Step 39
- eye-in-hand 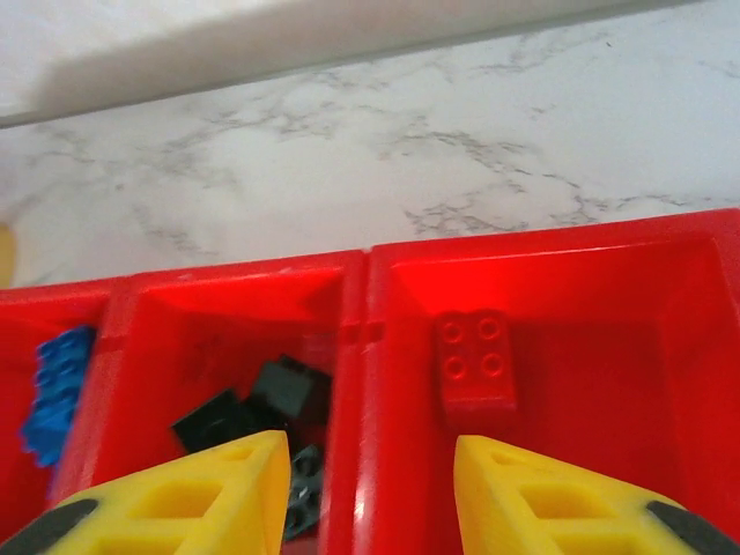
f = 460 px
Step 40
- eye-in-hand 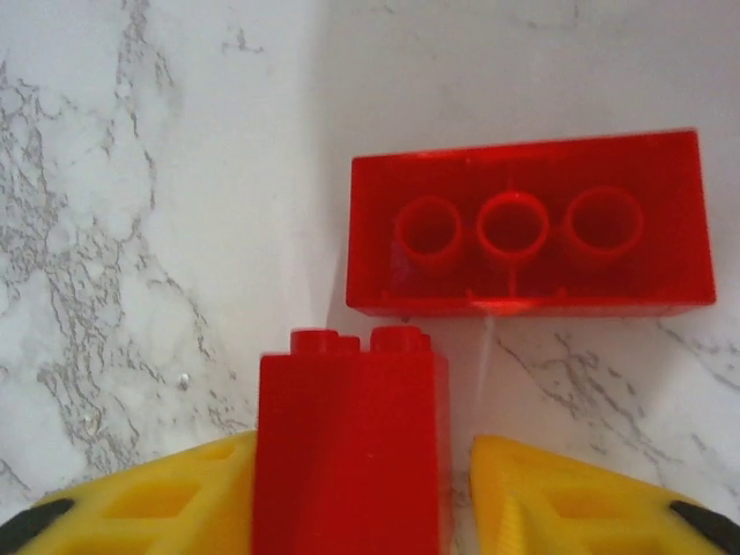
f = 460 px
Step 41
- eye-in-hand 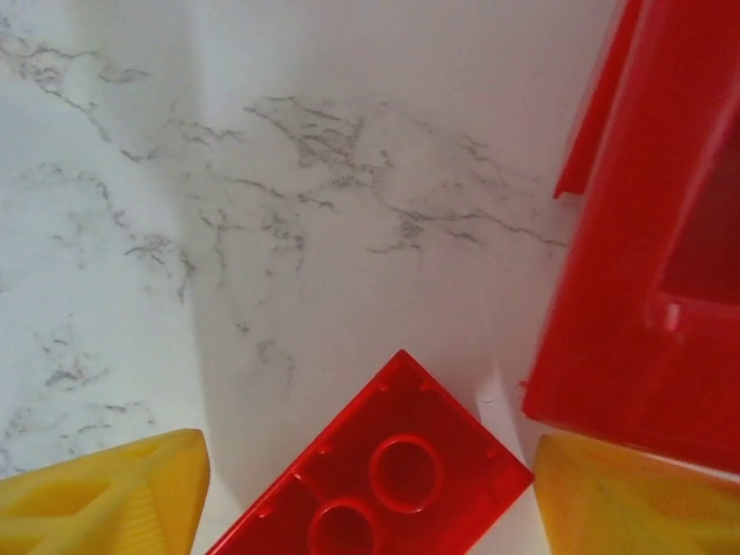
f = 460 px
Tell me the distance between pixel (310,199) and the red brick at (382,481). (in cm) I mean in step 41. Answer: roughly 7.5 centimeters
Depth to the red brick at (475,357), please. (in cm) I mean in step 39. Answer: It's 20.0 centimeters away.
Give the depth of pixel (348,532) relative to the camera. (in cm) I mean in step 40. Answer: Close to 7.3 centimeters.
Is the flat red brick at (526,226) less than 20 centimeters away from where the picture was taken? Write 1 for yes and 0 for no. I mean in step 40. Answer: 1
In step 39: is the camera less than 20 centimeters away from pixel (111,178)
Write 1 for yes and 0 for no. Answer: 0
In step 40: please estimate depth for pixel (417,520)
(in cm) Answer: It's roughly 7.0 centimeters from the lens.
